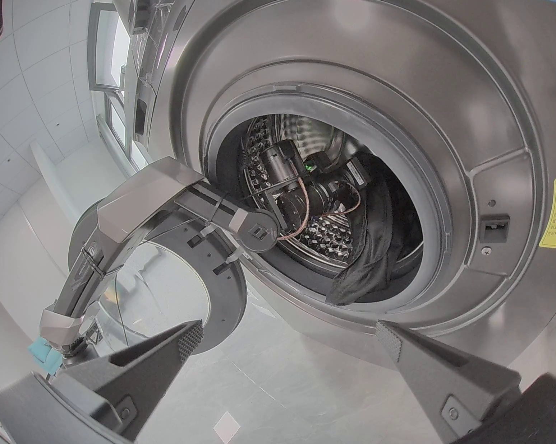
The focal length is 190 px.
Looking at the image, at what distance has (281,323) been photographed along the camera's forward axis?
69.6cm

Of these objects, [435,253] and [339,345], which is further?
[339,345]

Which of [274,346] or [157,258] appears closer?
[157,258]

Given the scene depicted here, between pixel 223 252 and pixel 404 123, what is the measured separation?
355 millimetres

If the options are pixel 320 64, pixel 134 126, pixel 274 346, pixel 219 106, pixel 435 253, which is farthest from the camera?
pixel 274 346

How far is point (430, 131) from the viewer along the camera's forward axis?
8.2 cm

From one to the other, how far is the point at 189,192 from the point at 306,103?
6.17 inches

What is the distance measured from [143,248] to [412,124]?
43.2 centimetres

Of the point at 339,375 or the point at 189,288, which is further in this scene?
the point at 339,375

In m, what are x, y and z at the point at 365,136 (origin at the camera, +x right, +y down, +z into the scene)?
(0.055, -0.055, 0.106)

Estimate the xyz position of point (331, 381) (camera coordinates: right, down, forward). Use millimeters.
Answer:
(151, 457, 414)

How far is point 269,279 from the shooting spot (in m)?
0.421

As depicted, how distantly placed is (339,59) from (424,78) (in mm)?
50

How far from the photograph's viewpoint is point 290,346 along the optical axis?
58.7cm

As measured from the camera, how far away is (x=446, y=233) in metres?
0.106

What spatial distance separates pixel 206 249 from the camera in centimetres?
35.1

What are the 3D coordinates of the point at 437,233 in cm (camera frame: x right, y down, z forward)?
(11.8, 0.8, 11.1)

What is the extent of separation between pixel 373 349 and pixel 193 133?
514 mm

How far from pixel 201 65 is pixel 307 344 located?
2.392 ft

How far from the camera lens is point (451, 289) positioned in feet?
0.423

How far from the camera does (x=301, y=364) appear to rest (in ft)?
1.670

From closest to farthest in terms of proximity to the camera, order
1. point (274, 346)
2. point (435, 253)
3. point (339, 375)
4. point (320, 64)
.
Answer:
point (320, 64) → point (435, 253) → point (339, 375) → point (274, 346)

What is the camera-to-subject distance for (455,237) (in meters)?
0.104
